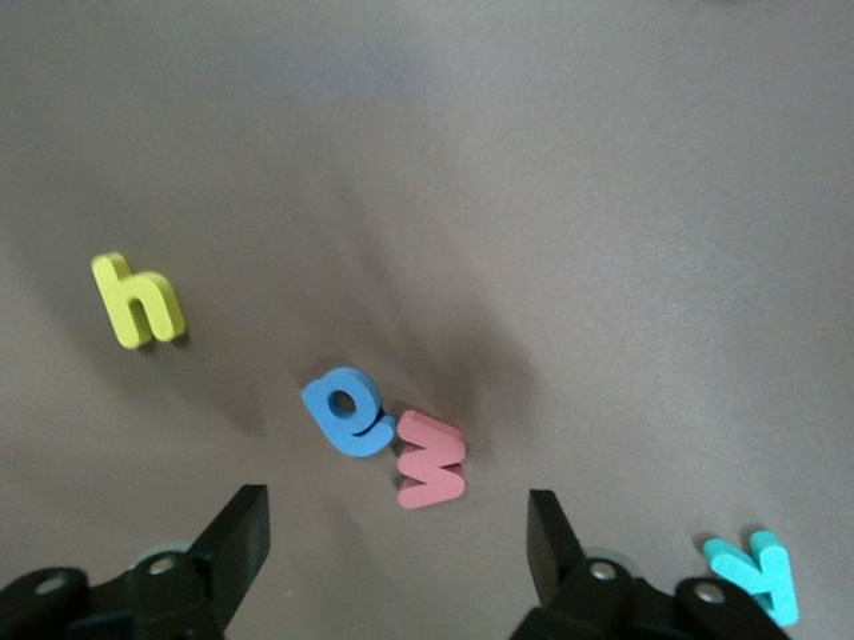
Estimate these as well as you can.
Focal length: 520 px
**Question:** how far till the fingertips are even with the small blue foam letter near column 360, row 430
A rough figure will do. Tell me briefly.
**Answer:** 0.02 m along the approach axis.

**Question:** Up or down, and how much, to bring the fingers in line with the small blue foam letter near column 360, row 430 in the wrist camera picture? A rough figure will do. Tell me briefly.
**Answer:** The small blue foam letter near column 360, row 430 is 0.02 m up.

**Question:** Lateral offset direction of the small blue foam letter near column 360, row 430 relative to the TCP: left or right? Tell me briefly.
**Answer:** My answer: left.

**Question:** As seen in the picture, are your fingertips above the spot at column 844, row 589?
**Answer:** Yes.

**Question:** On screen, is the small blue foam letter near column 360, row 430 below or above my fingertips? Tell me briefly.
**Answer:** In the camera image, the small blue foam letter near column 360, row 430 is above the fingertips.

